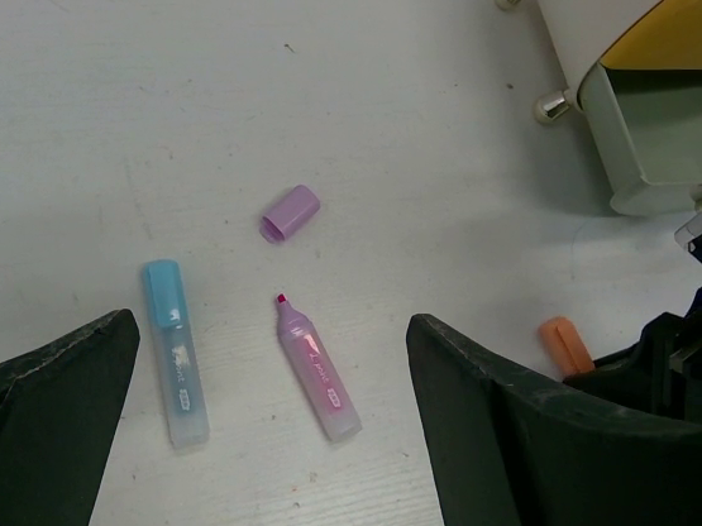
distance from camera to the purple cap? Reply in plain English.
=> It's about 34.8 cm away.
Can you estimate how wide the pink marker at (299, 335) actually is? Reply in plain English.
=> My estimate is 2.3 cm.
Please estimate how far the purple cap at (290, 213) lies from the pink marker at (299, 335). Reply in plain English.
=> I get 8.5 cm.
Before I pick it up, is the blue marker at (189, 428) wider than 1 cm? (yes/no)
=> yes
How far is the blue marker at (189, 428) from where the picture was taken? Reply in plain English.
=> Roughly 30.2 cm.
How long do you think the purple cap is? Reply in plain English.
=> 4.6 cm, roughly.
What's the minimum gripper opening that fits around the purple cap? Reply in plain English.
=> The purple cap: about 2.2 cm.
